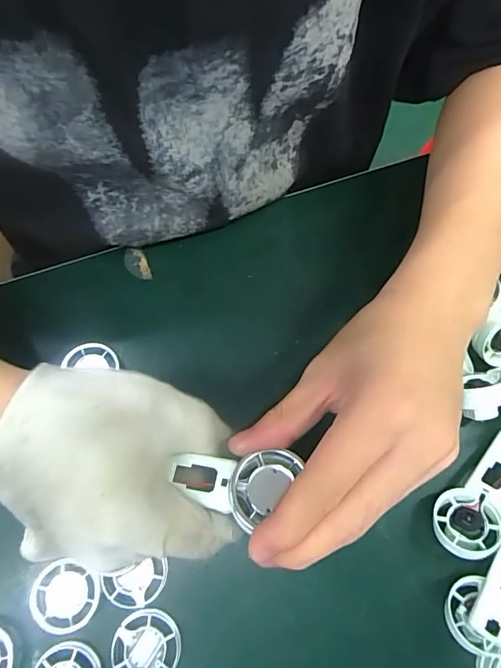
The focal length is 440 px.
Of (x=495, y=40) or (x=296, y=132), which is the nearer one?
(x=495, y=40)

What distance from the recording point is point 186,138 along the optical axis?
27.0 centimetres

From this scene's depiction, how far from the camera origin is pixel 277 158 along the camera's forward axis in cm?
33.8

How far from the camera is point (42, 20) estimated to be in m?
0.177

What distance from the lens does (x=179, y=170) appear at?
0.898 ft

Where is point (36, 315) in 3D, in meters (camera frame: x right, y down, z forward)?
(-0.152, -0.013, 0.314)

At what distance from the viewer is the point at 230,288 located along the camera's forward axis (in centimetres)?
33.8

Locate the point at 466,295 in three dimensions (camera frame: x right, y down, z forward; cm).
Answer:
(11.1, -2.0, 22.6)

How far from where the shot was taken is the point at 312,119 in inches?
12.72

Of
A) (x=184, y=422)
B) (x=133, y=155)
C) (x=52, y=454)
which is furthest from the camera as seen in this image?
(x=133, y=155)

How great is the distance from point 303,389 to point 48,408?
0.116 m

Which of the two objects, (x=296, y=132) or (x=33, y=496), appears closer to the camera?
(x=33, y=496)

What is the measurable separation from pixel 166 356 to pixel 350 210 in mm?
199

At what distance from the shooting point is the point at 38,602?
0.845ft

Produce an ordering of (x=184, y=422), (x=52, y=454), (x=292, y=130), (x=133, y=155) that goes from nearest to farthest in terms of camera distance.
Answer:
(x=52, y=454) < (x=184, y=422) < (x=133, y=155) < (x=292, y=130)

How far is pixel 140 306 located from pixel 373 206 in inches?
8.36

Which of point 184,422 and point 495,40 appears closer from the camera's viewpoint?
point 184,422

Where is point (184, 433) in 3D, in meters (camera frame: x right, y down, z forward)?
(-0.031, 0.046, 0.205)

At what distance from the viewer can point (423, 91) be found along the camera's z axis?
0.336 meters

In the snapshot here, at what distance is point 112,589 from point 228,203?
26.2 centimetres

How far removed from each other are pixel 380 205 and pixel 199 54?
0.207m

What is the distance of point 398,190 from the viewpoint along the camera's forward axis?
37.6 cm

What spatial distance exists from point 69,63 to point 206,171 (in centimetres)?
10.8
